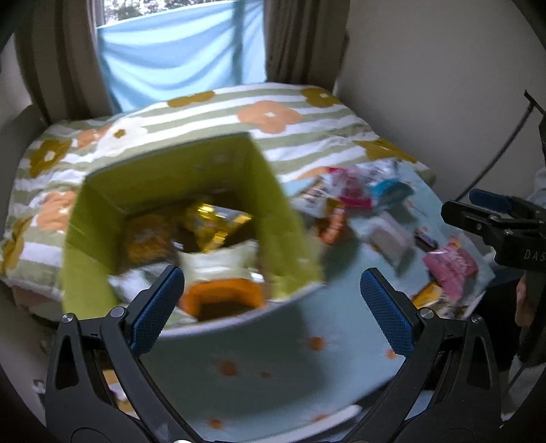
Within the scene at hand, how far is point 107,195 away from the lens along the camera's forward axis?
291 millimetres

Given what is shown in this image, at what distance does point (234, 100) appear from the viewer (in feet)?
3.199

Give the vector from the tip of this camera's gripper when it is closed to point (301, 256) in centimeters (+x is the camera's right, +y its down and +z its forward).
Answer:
(3.2, 1.8, 9.9)

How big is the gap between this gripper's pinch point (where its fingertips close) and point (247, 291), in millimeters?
144

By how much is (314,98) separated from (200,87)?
79.5 centimetres

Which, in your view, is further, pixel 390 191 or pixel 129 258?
pixel 390 191

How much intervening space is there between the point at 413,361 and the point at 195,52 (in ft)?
5.087

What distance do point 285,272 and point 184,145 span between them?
0.792 ft

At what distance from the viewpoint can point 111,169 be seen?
260 mm

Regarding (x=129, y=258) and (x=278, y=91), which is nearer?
(x=129, y=258)

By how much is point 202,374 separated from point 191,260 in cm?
17.2

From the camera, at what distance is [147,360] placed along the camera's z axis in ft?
0.692

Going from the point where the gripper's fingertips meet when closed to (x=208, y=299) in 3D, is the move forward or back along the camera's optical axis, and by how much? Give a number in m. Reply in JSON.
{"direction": "forward", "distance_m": 0.113}

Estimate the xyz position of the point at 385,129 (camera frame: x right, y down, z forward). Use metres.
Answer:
(0.640, -0.452, 1.005)

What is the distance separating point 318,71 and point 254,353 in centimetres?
155.7

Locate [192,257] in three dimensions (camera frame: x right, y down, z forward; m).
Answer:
(-0.108, 0.066, 0.264)

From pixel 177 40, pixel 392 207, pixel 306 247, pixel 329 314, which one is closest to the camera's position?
pixel 306 247

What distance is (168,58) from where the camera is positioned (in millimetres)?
974

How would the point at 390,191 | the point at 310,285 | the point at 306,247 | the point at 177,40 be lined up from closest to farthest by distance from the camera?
the point at 310,285, the point at 306,247, the point at 390,191, the point at 177,40

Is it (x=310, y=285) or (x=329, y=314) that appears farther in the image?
(x=329, y=314)

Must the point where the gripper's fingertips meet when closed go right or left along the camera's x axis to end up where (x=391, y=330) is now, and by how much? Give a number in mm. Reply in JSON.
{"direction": "right", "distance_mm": 52}

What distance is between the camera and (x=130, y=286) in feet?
0.691

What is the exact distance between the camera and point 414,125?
0.801m

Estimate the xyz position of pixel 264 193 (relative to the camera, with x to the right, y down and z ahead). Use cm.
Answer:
(-1.1, -2.3, 29.9)

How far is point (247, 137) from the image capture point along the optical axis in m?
0.316

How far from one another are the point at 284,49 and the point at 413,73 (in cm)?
79.0

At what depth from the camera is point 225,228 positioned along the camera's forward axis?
0.298 metres
